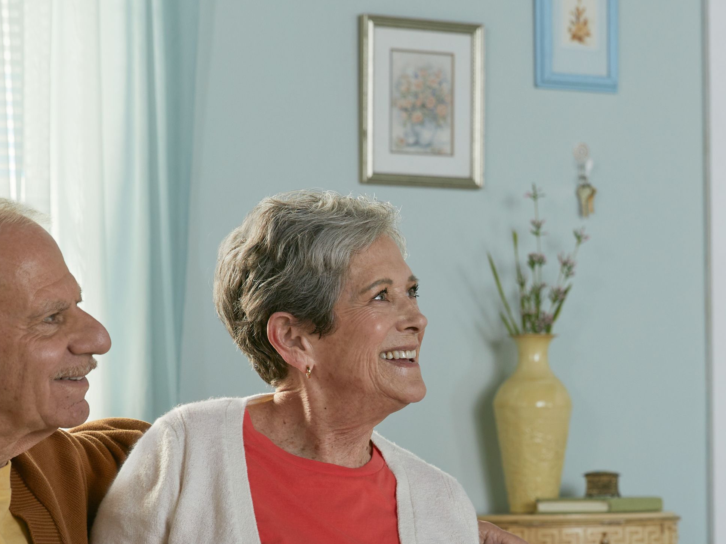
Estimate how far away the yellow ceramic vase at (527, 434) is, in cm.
346.1
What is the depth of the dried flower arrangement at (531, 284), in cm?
357.6
